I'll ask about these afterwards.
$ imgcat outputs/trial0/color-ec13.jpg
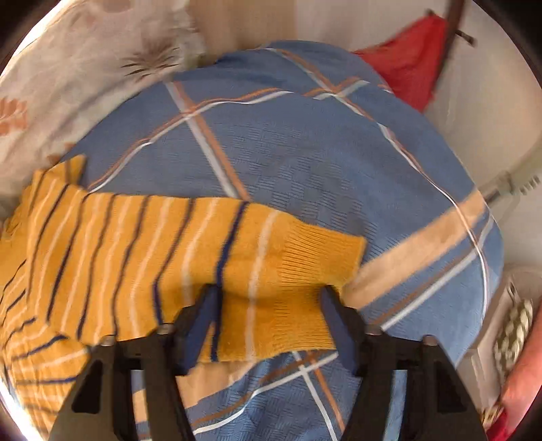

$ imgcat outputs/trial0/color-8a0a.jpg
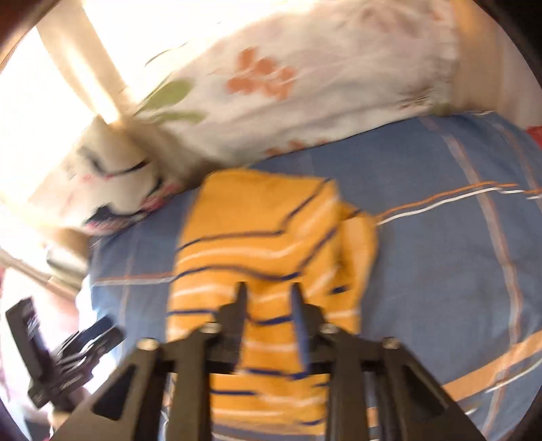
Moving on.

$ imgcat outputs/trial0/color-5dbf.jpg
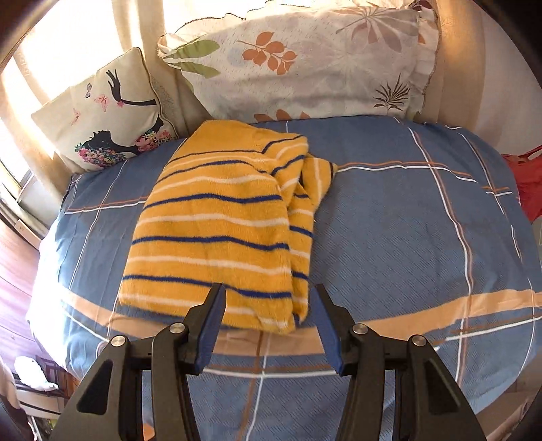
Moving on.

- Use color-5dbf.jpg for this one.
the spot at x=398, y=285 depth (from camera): 17cm
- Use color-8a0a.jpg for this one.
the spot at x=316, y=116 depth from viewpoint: 23cm
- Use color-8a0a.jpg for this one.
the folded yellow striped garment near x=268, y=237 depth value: 18cm
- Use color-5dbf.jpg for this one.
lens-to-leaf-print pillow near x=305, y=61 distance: 22cm
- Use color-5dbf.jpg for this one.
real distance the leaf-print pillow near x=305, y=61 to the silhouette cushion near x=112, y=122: 37cm
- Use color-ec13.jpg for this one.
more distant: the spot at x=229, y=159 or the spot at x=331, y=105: The spot at x=331, y=105
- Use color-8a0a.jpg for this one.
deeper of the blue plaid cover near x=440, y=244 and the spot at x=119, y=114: The spot at x=119, y=114
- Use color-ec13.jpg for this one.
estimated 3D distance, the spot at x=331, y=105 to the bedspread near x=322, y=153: 8cm
